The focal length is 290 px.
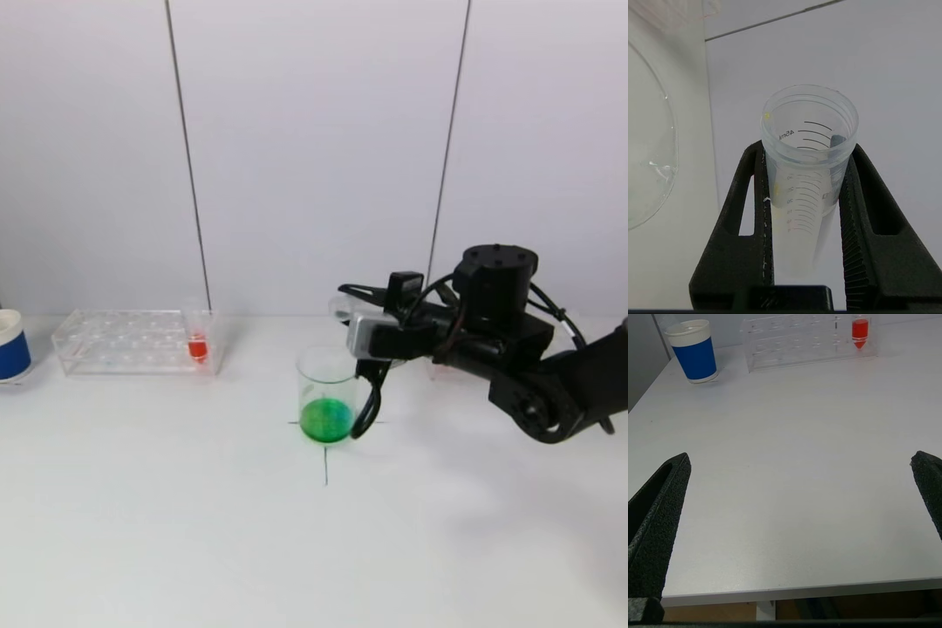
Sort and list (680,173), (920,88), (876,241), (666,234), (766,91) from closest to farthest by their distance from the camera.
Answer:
1. (876,241)
2. (666,234)
3. (680,173)
4. (920,88)
5. (766,91)

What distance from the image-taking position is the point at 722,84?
1.321 feet

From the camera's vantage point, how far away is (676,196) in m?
0.294

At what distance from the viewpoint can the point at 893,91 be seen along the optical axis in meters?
0.338

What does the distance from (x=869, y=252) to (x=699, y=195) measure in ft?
0.880

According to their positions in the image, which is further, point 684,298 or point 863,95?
point 863,95

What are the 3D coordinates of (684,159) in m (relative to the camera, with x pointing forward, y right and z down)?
(0.320, -0.114, 0.003)

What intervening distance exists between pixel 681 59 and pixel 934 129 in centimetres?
31.1

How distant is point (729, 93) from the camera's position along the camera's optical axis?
39.7 cm

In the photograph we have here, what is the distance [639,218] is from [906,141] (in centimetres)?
28.7

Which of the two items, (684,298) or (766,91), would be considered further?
(766,91)

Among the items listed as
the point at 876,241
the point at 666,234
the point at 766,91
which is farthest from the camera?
the point at 766,91

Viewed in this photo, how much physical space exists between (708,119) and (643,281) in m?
0.223

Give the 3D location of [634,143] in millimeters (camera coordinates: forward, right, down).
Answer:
(251, -135, -12)

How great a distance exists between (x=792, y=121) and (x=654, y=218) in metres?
0.173

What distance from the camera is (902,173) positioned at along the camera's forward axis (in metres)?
0.325

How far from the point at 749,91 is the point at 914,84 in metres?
0.206

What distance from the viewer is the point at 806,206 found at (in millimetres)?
152

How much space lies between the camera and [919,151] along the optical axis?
323 mm

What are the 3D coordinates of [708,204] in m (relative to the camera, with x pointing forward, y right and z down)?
(0.351, -0.096, 0.059)

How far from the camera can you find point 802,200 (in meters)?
0.148

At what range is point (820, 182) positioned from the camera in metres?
0.138

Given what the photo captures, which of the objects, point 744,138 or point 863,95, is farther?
point 744,138
